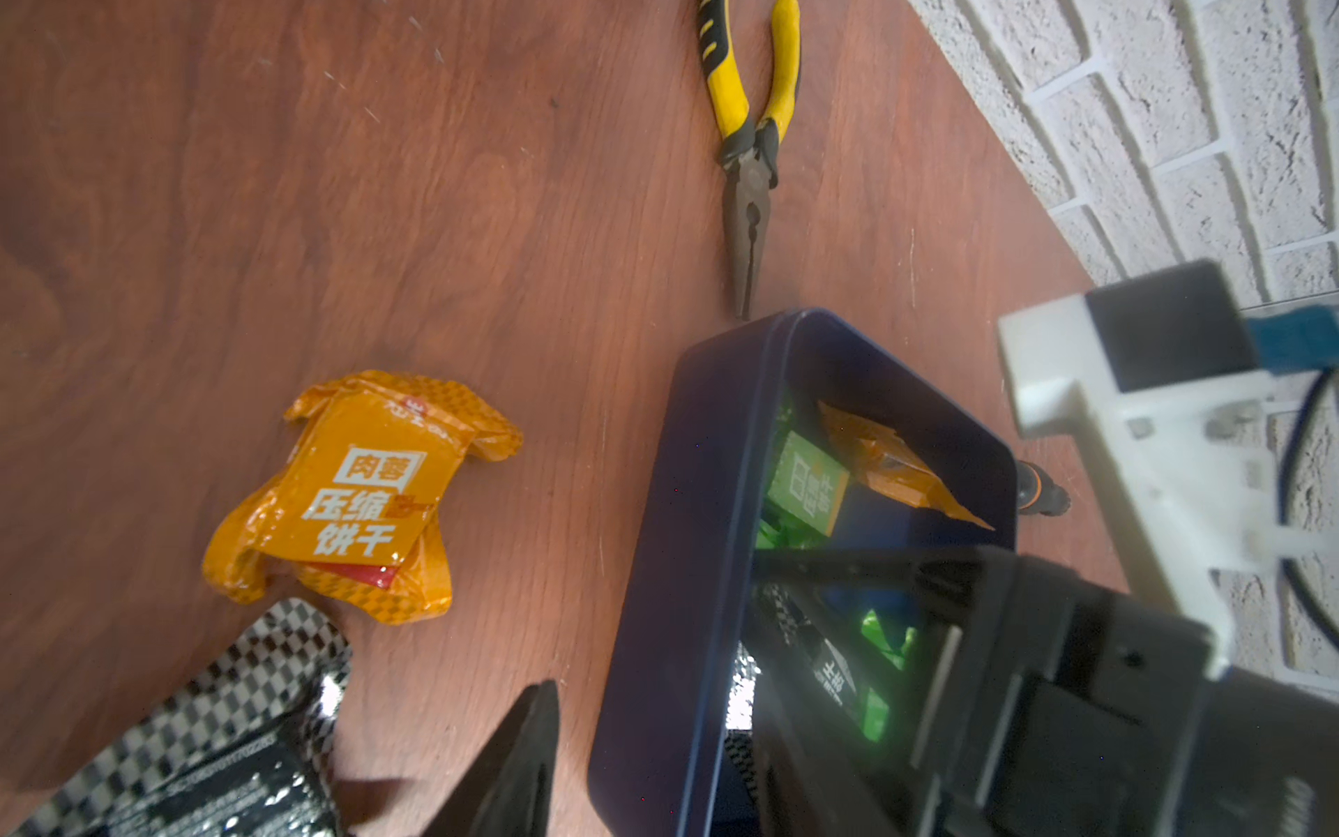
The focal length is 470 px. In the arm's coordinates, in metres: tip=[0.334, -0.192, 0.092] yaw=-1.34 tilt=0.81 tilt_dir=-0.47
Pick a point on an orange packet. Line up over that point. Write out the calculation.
Orange packet: at (364, 493)
Where the gripper would land: (532, 609)
Gap right in the image ~ -0.053 m
Gap up in the image ~ 0.038 m
Image right, in the arm's axes = (cos(yaw), sin(yaw)) = (cos(-1.34), sin(-1.34)) = (0.229, -0.973)
Image up, in the arm's axes = (-sin(yaw), cos(yaw)) = (0.973, 0.229)
Move = gap right * image right + gap up * image up = -0.053 * (0.229, -0.973) + 0.038 * (0.973, 0.229) = (0.025, 0.060) m
New position = tip + move = (0.334, -0.192) + (0.025, 0.060) = (0.359, -0.132) m
Length of the move = sqrt(0.025**2 + 0.060**2) = 0.065 m
Already lined up (within 0.02 m)? 0.065 >= 0.02, so no
